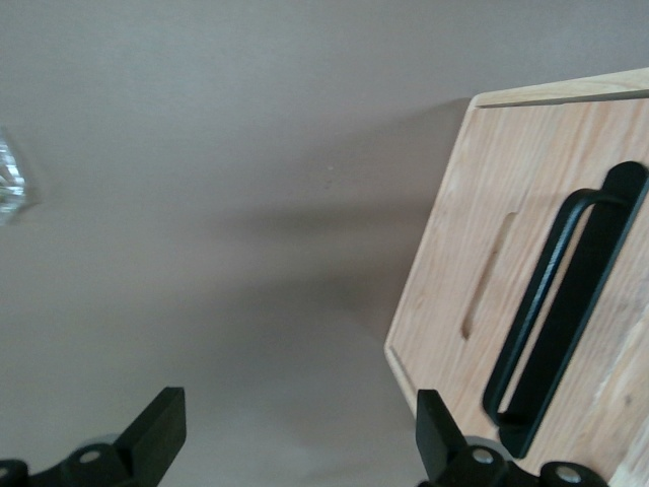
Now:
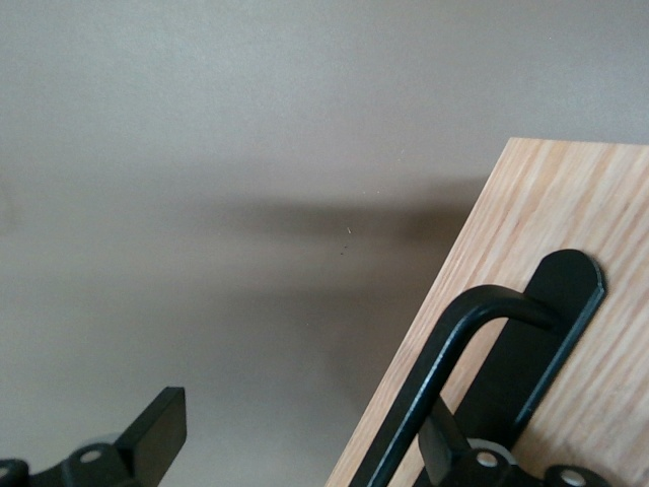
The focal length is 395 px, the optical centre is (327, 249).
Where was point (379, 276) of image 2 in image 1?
[361, 202]
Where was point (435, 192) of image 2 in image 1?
[396, 123]
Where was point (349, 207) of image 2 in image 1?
[326, 146]
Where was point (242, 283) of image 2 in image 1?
[248, 223]
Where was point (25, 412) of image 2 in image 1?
[87, 357]
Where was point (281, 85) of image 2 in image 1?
[255, 50]
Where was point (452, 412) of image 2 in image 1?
moved
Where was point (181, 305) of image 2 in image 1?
[200, 249]
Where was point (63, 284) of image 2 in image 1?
[102, 243]
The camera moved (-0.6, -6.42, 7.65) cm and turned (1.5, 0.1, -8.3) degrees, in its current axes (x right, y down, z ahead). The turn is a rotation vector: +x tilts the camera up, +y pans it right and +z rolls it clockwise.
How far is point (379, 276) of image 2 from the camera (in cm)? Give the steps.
In image 1: (361, 202)
Lens distortion: small
Corrected for the turn = (361, 202) rotated by (-1.5, -0.1, 8.3) degrees = (366, 218)
Parallax in y = 218 - 276 = -58 px
Pixels from centre = 218 - 249 = -31 px
Depth = (focal length · move down - pixels from centre · move ahead) / parallax = (395 · (-6.42) - (-31) · 7.65) / (-58) = (-2535.9 - (-237.15)) / (-58) = -2298.75 / (-58) = 39.6 cm
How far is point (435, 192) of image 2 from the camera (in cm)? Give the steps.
In image 1: (396, 123)
Lens distortion: small
Corrected for the turn = (396, 123) rotated by (-1.5, -0.1, 8.3) degrees = (411, 145)
Parallax in y = 145 - 192 = -47 px
Pixels from centre = 145 - 249 = -104 px
Depth = (focal length · move down - pixels from centre · move ahead) / parallax = (395 · (-6.42) - (-104) · 7.65) / (-47) = (-2535.9 - (-795.6)) / (-47) = -1740.3 / (-47) = 37.0 cm
